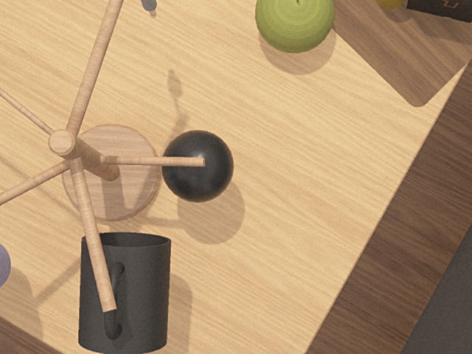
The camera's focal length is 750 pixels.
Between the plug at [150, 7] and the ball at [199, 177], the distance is 6.0 inches.
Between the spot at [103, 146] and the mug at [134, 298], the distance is 8.0 inches.
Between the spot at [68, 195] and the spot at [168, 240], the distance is 6.3 inches.
